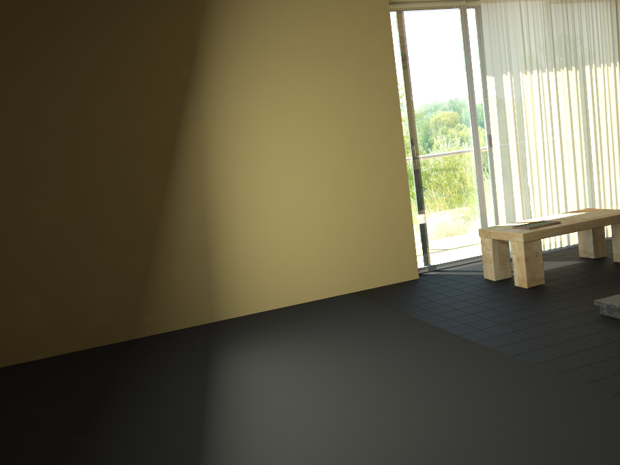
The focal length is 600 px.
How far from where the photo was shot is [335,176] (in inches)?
189

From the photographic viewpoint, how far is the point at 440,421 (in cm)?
248

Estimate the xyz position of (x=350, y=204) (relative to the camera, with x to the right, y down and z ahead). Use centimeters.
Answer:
(32, -23, 487)

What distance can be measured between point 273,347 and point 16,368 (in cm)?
175

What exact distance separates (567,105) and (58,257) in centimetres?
449

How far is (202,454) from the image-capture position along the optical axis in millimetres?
2451

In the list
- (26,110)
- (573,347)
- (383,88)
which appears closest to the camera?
(573,347)

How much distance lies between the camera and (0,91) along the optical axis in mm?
3928

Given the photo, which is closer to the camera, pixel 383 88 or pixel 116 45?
pixel 116 45

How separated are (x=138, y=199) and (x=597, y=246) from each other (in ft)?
12.1

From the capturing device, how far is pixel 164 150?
4.32 metres

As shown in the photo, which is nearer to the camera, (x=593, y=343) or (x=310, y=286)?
(x=593, y=343)

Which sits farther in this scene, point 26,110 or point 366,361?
point 26,110

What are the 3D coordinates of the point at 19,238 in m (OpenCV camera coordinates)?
(-1.95, 0.04, 4.03)

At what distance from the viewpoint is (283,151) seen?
464 centimetres

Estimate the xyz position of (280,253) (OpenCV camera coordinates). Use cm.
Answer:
(-23, 16, 469)

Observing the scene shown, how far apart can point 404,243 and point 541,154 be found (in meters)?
1.56

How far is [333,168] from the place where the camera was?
15.7ft

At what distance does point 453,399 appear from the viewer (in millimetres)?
2673

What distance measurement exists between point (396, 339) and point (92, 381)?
1.80 meters

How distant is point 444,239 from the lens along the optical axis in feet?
17.7

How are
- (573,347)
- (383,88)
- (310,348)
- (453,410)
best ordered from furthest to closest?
(383,88) > (310,348) > (573,347) > (453,410)

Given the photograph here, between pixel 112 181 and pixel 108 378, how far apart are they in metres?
1.40
